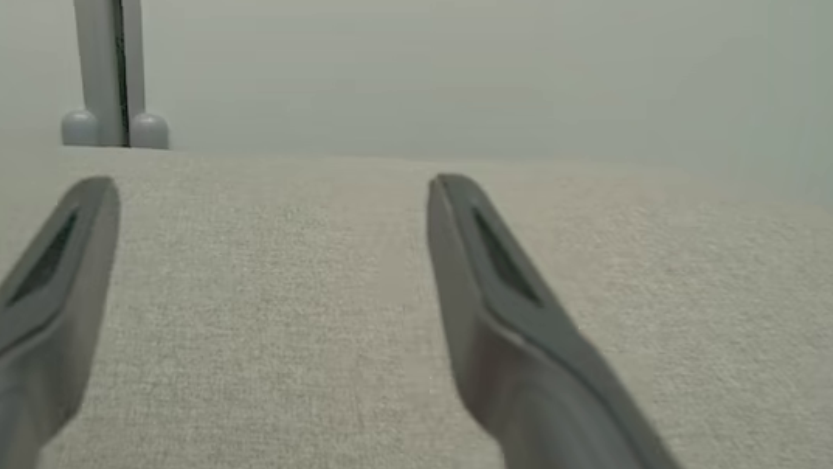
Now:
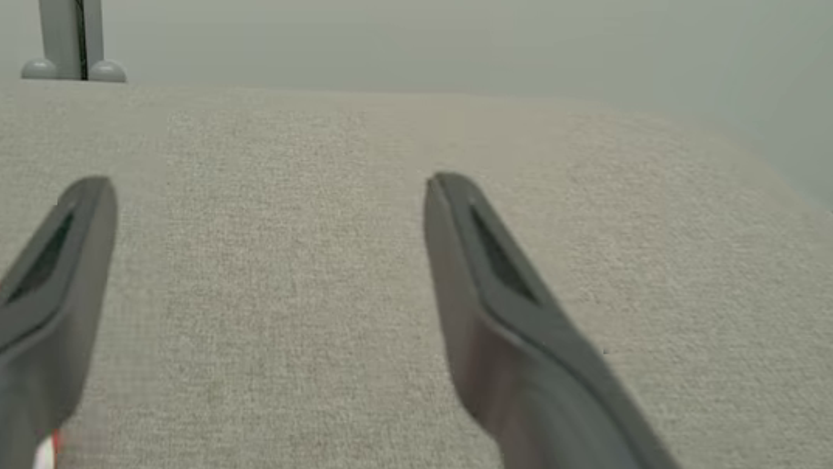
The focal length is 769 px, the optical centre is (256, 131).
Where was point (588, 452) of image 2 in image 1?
on the gripper
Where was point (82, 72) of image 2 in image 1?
[124, 127]
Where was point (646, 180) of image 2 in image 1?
[751, 271]
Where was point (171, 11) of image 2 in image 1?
[214, 61]
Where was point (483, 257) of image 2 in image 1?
on the gripper
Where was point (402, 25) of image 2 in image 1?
[457, 73]
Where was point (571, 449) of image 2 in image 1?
on the gripper
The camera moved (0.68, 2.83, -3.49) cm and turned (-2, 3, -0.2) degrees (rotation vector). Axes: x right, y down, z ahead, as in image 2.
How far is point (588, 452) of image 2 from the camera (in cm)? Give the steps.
Match in image 1: it moves with the camera, so can't triangulate
Depth: about 6.6 cm
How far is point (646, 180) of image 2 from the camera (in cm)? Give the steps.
Match in image 1: (751, 271)
Lens distortion: small
With the camera's turn undone = (751, 271) rotated by (2, -3, 0.2) degrees = (693, 241)
Disparity in y = 241 - 180 = 61 px
Pixels from centre = 241 - 131 = 110 px
Depth = (focal length * move down - pixels from centre * move ahead) / disparity = (769 * 2.83 - 110 * (-3.49)) / 61 = (2176.27 - (-383.9)) / 61 = 2560.17 / 61 = 42.0 cm
